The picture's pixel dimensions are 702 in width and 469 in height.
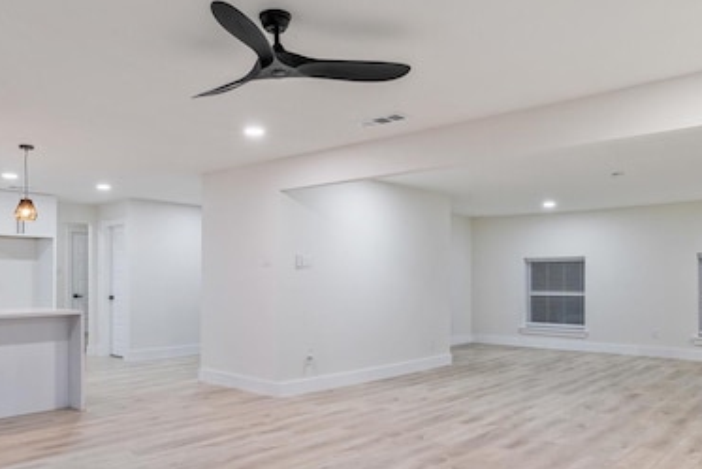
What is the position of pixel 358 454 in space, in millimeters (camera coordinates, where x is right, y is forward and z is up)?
(48, 3961, -1548)

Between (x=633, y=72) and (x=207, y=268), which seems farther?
(x=207, y=268)

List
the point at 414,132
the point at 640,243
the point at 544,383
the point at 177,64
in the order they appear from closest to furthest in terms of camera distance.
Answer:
the point at 177,64
the point at 414,132
the point at 544,383
the point at 640,243

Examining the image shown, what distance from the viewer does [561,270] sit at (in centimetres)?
1034

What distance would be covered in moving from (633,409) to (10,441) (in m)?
5.41

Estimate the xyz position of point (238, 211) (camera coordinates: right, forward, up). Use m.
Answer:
(-1.28, 6.49, 0.24)

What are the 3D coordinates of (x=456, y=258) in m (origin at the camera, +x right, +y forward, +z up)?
(1.89, 10.64, -0.47)

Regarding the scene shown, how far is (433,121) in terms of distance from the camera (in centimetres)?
476

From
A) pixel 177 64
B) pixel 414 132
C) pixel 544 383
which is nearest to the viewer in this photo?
pixel 177 64

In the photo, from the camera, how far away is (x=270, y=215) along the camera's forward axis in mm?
6150

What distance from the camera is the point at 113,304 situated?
8947 mm

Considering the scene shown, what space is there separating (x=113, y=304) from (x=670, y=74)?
26.3 ft

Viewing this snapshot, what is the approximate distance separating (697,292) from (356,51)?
7696 millimetres

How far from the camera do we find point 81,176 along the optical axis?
688 cm

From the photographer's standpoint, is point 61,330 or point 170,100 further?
point 61,330

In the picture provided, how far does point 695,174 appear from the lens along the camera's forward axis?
666 cm

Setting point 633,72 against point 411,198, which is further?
point 411,198

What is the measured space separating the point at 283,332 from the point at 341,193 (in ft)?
5.69

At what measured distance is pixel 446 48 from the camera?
10.9 ft

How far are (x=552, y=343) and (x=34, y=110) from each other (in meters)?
8.71

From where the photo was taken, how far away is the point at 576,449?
4.21m

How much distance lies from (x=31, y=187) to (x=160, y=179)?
2.17 meters

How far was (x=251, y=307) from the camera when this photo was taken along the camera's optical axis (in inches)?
246
